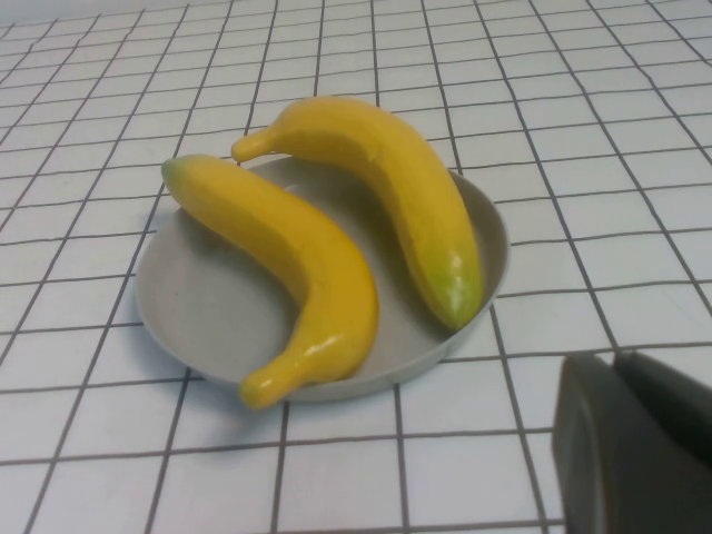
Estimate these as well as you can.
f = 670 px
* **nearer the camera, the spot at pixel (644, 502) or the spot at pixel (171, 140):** the spot at pixel (644, 502)
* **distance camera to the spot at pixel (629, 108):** 454 millimetres
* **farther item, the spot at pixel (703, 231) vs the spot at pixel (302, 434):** the spot at pixel (703, 231)
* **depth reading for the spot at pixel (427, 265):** 307 millimetres
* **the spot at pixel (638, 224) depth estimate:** 362 millimetres
